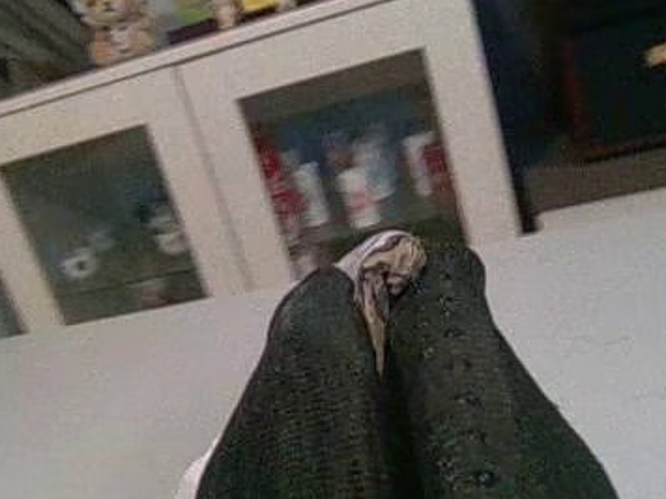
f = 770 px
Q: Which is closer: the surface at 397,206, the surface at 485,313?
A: The surface at 485,313
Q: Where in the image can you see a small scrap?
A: 382,268
